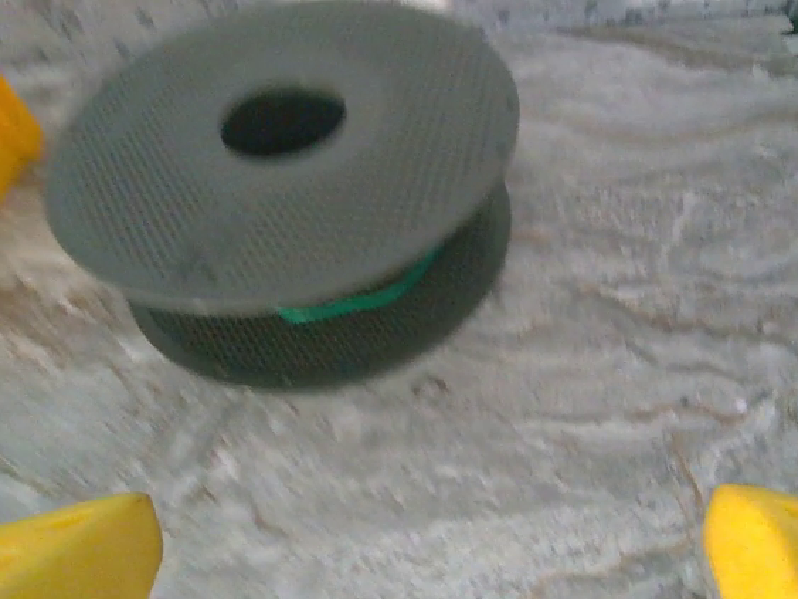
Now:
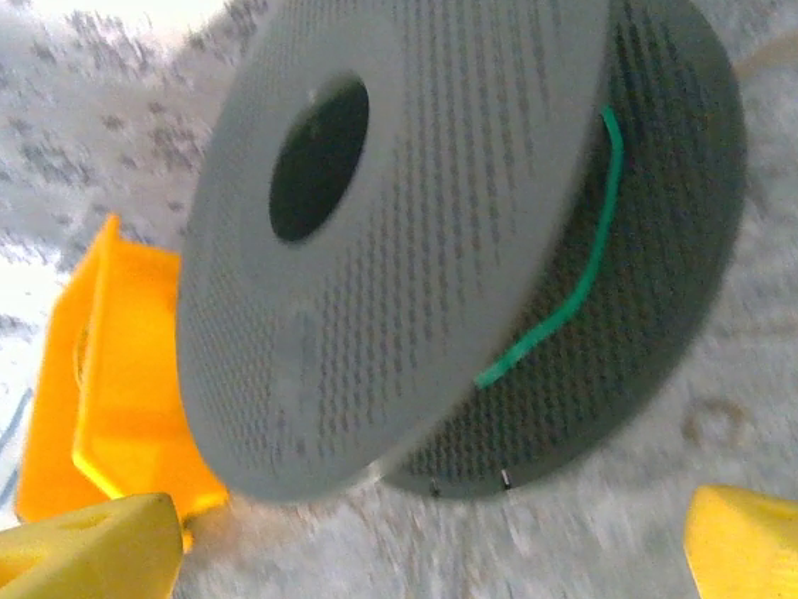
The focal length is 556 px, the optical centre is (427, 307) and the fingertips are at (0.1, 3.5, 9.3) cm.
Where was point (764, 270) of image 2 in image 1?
[485, 328]
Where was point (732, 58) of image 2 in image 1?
[512, 227]
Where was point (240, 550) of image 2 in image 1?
out of view
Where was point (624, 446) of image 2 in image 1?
[374, 386]
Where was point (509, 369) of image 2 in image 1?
[317, 320]
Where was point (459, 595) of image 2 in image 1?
[202, 450]
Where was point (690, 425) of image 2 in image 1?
[417, 386]
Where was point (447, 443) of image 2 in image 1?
[240, 343]
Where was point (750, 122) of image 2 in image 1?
[507, 259]
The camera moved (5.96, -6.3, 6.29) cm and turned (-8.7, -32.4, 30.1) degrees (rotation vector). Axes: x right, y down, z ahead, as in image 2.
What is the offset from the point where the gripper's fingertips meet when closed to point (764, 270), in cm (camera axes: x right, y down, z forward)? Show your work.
In image 1: (485, 328)
Lens distortion: small
With the camera's turn undone = (485, 328) rotated by (8.7, 32.4, -30.1) degrees = (830, 100)
Disparity in y = 100 - 270 = -170 px
Pixels from centre = 100 - 307 = -207 px
Depth = (focal length × move down - pixels from centre × move ahead) / disparity = (556 × (-6.3) - (-207) × 6.29) / (-170) = (-3502.8 - (-1302.03)) / (-170) = -2200.77 / (-170) = 12.9 cm
Right of the camera = (x - centre x) × depth / focal length = (764 - 427) × 12.9 / 556 = 7.8 cm
Down from the camera = (y - centre y) × depth / focal length = (270 - 307) × 12.9 / 556 = -0.9 cm
From the fingertips = (right, down, depth) - fingertips = (7.8, -0.9, 12.9) - (0.1, 3.5, 9.3) = (7.7, -4.4, 3.6) cm
Between the fingers? no
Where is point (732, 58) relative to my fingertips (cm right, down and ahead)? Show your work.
In image 1: (512, 227)
Lens distortion: small
With the camera's turn undone = (512, 227) rotated by (8.7, 32.4, -30.1) degrees = (801, -37)
Disparity in y = -37 - 58 = -95 px
Pixels from centre = -37 - 307 = -344 px
Depth = (focal length × move down - pixels from centre × move ahead) / disparity = (556 × (-6.3) - (-344) × 6.29) / (-95) = (-3502.8 - (-2163.76)) / (-95) = -1339.04 / (-95) = 14.1 cm
Right of the camera = (x - centre x) × depth / focal length = (732 - 427) × 14.1 / 556 = 7.7 cm
Down from the camera = (y - centre y) × depth / focal length = (58 - 307) × 14.1 / 556 = -6.3 cm
From the fingertips = (right, down, depth) - fingertips = (7.7, -6.3, 14.1) - (0.1, 3.5, 9.3) = (7.6, -9.8, 4.8) cm
Between the fingers? no
